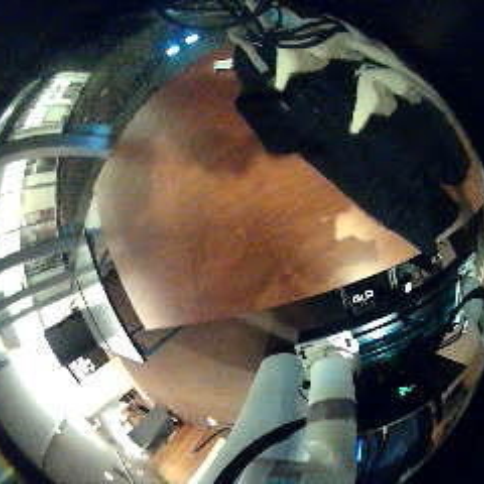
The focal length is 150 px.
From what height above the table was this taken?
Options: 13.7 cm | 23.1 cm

23.1 cm

